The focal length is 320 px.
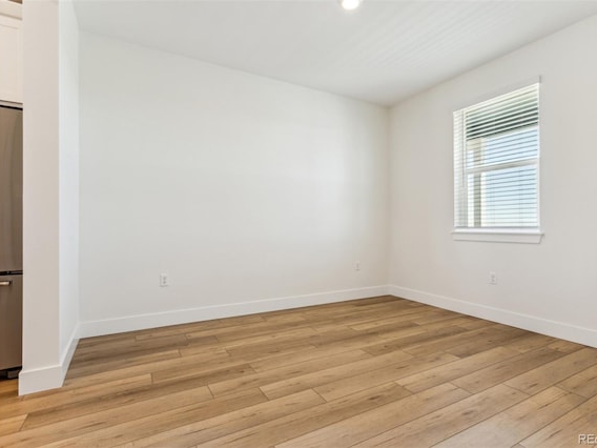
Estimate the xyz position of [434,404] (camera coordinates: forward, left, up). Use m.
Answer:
(1.68, -0.72, -0.95)

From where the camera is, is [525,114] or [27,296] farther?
[525,114]

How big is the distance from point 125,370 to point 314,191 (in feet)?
8.45

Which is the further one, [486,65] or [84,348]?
[486,65]

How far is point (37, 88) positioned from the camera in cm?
191

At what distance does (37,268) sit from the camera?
6.25 ft

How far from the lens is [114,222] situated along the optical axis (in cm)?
290

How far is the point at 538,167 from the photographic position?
2.81 m

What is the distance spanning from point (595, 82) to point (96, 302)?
4450 mm

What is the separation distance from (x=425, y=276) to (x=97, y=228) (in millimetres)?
3506

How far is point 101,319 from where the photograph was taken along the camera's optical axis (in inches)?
112

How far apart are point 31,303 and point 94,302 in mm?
1000

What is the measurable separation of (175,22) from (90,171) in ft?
4.68

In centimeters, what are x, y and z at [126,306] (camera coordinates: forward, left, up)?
(295, 153, -74)

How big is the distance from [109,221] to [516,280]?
12.3ft

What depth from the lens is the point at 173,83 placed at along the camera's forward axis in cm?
313

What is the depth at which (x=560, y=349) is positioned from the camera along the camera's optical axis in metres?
2.39

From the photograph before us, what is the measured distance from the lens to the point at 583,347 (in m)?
2.42

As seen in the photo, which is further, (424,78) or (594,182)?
(424,78)

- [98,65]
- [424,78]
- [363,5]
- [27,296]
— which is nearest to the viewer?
[27,296]

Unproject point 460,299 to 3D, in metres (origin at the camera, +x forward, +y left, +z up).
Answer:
(3.47, -1.78, -0.82)

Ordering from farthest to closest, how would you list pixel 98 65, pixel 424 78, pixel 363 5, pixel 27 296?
pixel 424 78 > pixel 98 65 > pixel 363 5 > pixel 27 296

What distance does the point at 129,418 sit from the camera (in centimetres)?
161
